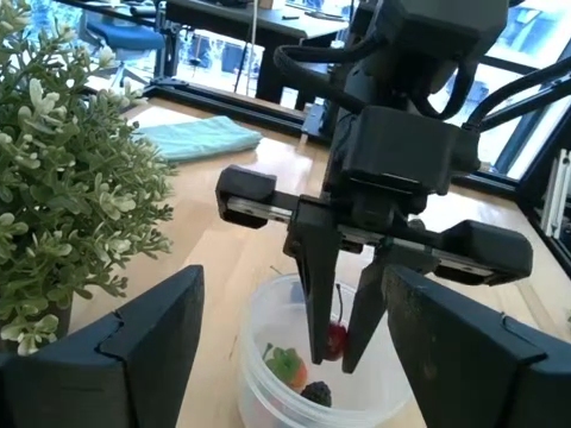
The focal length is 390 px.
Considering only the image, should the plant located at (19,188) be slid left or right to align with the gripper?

right

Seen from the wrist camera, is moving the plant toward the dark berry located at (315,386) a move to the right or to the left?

right

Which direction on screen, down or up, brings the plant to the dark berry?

down

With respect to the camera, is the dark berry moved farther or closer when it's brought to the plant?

closer

